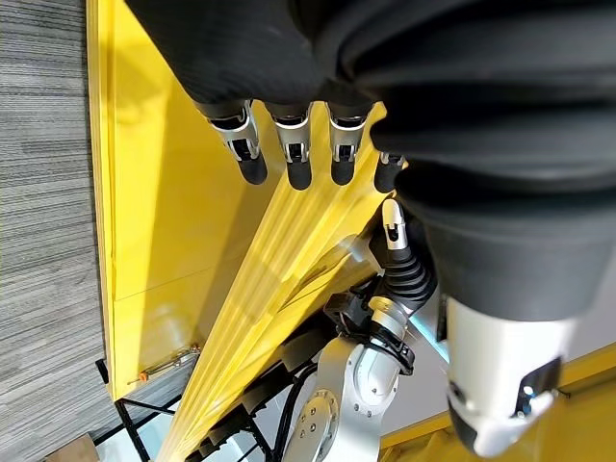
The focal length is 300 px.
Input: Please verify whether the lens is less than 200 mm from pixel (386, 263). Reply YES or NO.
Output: NO
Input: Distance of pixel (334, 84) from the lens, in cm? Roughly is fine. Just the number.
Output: 8
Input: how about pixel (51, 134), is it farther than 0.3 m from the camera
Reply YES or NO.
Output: YES
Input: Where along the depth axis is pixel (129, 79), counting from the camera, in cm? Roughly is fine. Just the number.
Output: 42
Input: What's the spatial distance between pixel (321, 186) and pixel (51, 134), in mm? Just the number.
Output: 693
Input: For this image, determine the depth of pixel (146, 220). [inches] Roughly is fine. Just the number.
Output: 25
